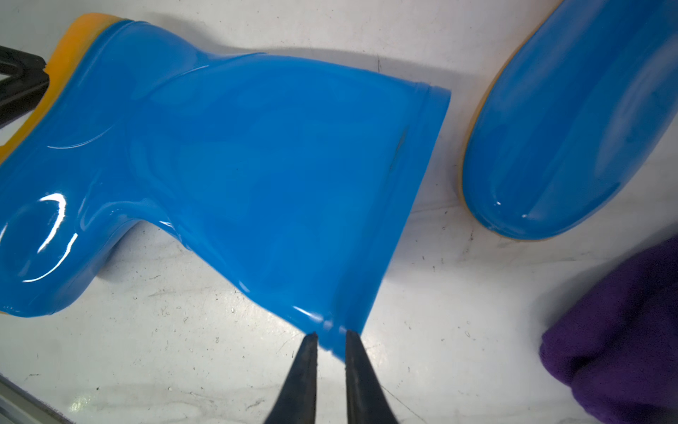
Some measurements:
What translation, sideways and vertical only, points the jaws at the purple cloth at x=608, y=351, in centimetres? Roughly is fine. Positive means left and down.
[-14, 3]
